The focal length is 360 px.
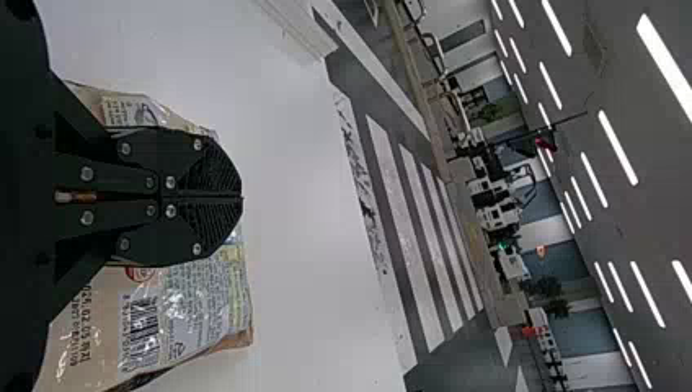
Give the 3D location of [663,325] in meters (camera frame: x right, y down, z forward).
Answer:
(5.734, 2.417, 6.473)

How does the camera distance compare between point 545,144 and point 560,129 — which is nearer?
point 545,144

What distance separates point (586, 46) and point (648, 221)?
110.24 inches

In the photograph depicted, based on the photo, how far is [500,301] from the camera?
6.151 meters

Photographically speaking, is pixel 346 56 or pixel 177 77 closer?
pixel 177 77

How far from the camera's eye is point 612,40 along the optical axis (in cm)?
432.5

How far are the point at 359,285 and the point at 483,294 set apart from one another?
6.285 meters

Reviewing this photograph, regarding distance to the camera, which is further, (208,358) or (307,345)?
(307,345)

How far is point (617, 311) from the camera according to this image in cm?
989.7

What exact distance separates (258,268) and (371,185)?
2663mm

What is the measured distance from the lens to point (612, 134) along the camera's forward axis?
5379 mm

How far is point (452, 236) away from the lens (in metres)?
5.519

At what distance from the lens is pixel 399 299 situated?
8.781ft

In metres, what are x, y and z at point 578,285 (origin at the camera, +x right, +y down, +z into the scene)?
(8.058, 3.215, 12.486)

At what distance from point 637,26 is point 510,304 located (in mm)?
4297

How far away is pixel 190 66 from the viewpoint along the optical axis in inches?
13.85

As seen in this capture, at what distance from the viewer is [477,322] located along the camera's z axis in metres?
4.967
